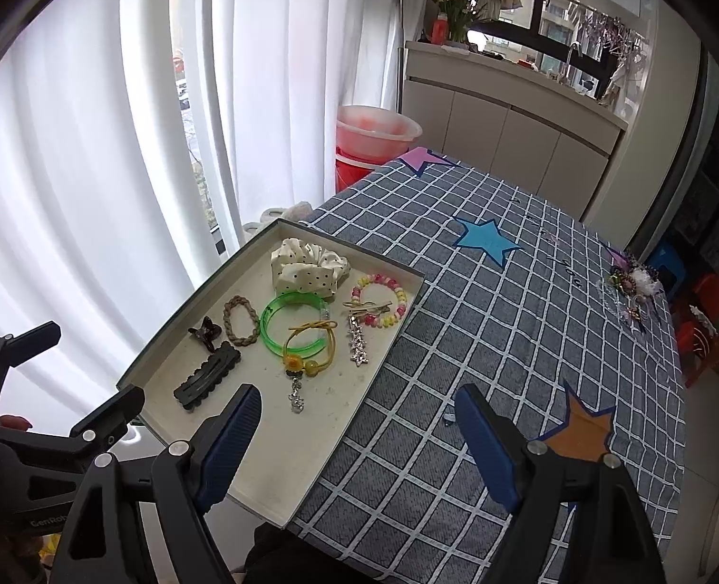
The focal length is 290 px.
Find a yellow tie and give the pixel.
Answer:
[313, 349]

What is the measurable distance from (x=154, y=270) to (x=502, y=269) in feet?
2.365

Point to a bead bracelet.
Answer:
(379, 301)

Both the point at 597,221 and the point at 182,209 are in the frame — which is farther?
the point at 597,221

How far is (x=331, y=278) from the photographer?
0.986ft

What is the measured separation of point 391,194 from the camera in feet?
1.653

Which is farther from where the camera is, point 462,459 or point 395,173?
point 395,173

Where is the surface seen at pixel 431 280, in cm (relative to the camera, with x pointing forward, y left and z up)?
(36.9, -9.2, 1.6)

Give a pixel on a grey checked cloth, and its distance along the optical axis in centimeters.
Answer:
(508, 320), 33.4 centimeters

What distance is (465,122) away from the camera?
128.6cm

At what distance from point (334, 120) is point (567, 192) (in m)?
1.208

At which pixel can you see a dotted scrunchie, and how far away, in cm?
(308,268), 29.0 cm

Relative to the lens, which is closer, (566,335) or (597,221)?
(566,335)

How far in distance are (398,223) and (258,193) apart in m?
0.664

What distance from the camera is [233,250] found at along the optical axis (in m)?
0.854

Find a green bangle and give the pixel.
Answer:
(289, 330)

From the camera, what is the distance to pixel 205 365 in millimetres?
256

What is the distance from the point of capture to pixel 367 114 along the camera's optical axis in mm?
1211

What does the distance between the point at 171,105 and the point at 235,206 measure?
0.373 metres

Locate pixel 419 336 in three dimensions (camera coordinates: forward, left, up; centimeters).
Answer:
(31.2, -6.5, -4.8)

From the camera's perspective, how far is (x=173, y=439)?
20.8 centimetres

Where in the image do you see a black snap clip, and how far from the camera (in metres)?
(208, 379), 0.246 metres

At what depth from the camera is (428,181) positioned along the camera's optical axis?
0.552 meters
